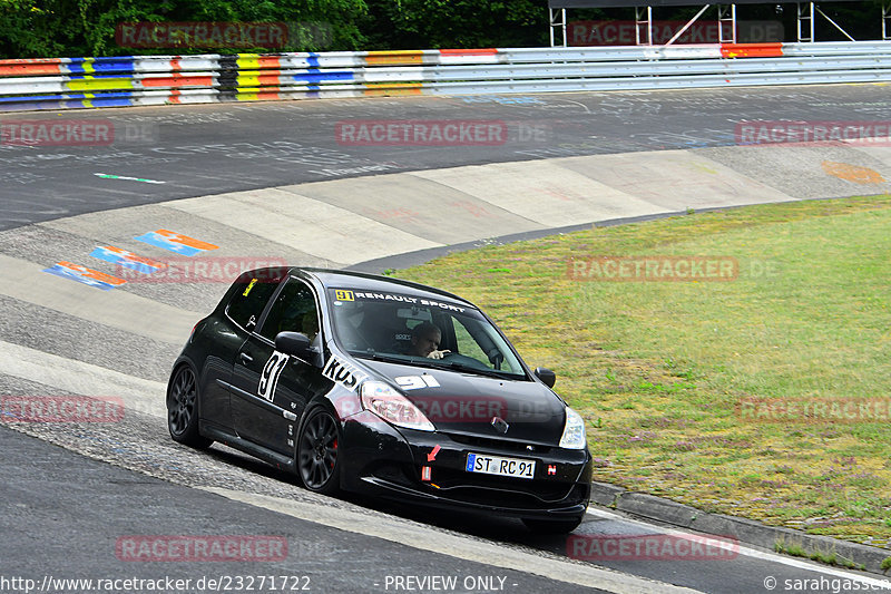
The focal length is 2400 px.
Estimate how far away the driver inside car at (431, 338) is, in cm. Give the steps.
Opposite edges: (412, 351), (450, 351)
True span ≈ 26.8 cm
Span in pixels = 450 − 412 = 38 px
Distance = focal length × true span / span in pixels = 2400 × 26.8 / 38 = 1692.6 cm
